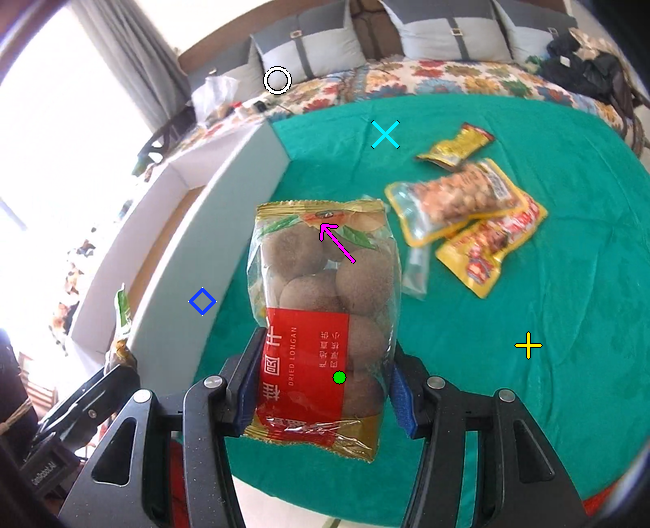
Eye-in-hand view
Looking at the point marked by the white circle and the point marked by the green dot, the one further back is the point marked by the white circle.
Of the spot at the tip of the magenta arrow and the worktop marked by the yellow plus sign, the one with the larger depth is the worktop marked by the yellow plus sign.
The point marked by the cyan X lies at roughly 0.392 meters from the camera.
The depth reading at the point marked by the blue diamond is 0.288 meters.
